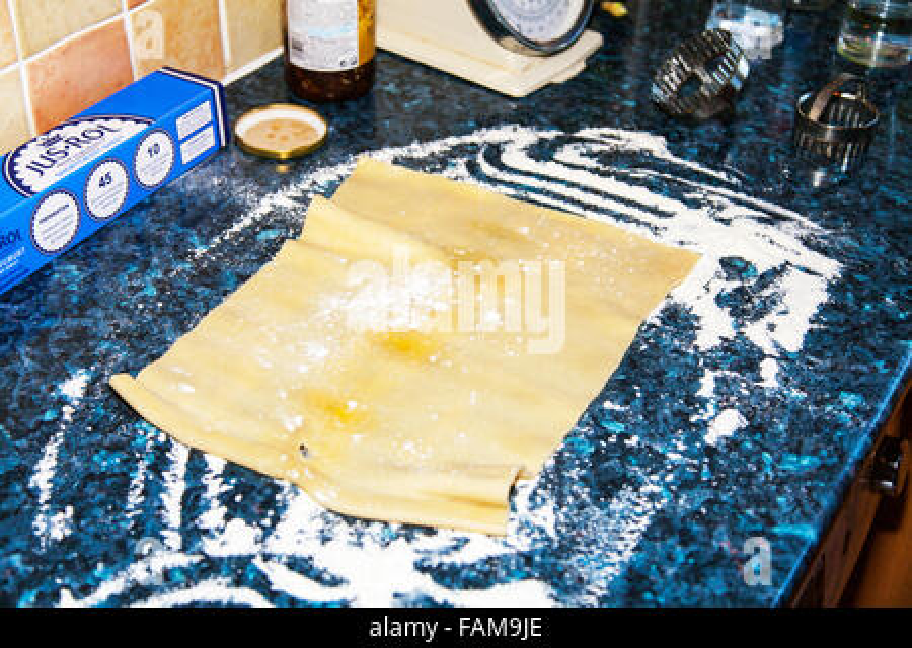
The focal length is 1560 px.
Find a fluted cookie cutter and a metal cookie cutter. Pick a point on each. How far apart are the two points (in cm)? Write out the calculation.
Fluted cookie cutter: pixel (702, 75), depth ≈ 118.0 cm
Metal cookie cutter: pixel (836, 122), depth ≈ 117.6 cm
Difference in the image plane ≈ 10.6 cm
Depth difference = 118.0 - 117.6 = 0.4 cm
Total distance = sqrt(difference in the image plane^2 + depth difference^2) = sqrt(10.6^2 + 0.4^2) = 10.6 cm
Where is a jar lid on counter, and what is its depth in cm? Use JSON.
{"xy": [280, 130], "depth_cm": 113.6}
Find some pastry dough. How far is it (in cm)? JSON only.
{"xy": [420, 367], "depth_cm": 94.1}
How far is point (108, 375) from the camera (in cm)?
94.0
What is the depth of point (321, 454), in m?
0.891
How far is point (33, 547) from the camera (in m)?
0.851
